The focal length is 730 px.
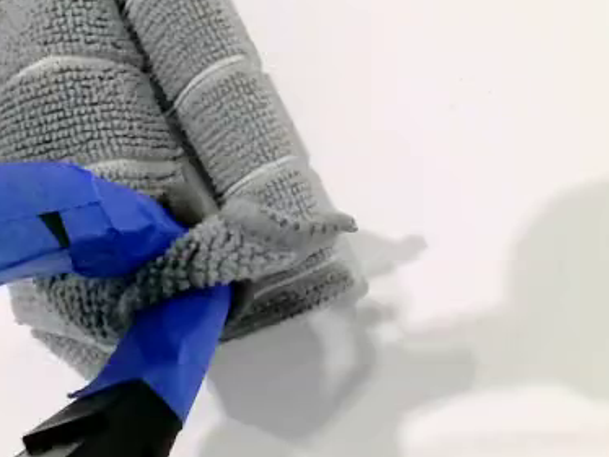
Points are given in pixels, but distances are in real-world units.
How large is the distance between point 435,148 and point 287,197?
32 mm

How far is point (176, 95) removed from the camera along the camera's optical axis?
6.05 inches

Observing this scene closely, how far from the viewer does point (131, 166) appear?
0.146 metres

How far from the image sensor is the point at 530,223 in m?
0.147

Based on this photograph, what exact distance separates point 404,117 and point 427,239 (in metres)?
0.026

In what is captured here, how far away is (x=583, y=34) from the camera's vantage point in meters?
0.139

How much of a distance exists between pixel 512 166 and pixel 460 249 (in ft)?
0.064

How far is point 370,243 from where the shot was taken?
0.516 ft

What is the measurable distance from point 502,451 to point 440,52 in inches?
3.26

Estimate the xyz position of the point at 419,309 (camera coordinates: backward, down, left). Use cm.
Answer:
(-15.6, 1.7, -2.4)

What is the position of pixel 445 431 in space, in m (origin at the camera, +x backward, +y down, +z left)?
(-0.159, 0.043, -0.030)

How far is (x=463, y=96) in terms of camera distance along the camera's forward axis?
0.148 m

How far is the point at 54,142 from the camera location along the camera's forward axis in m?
0.147

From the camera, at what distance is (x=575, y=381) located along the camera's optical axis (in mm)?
149
